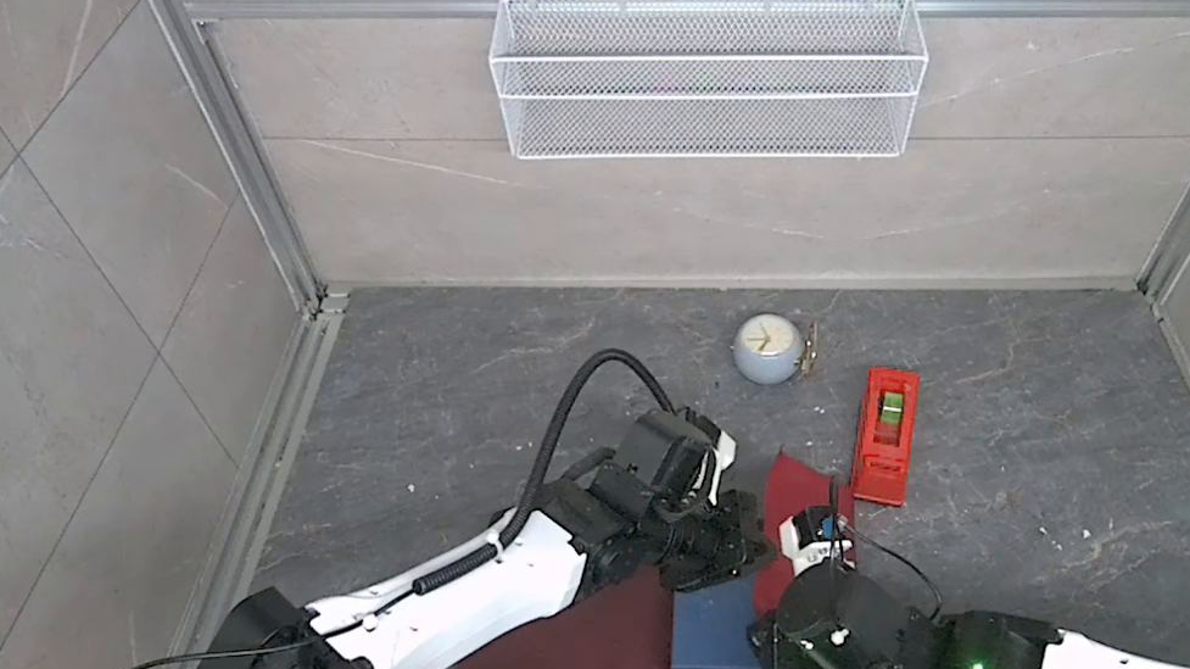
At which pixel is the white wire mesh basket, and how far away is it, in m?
(559, 90), 0.952 m
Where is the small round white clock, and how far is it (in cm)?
(764, 351), 111.0 cm
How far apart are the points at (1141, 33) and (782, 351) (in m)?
0.536
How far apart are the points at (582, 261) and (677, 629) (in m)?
0.580
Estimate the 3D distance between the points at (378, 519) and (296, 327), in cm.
39.7
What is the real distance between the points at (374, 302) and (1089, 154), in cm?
95.3
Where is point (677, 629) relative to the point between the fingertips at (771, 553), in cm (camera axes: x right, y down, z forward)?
-8.8, 7.4, 1.2
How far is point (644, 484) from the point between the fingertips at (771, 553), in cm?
22.1
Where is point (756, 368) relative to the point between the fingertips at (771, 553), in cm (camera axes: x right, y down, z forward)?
0.7, -17.1, 28.4
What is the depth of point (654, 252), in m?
1.219
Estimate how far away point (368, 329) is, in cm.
118.7
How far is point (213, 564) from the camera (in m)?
1.022
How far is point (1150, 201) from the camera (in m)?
1.163
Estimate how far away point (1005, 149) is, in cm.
109.8
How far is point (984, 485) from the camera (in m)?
1.030
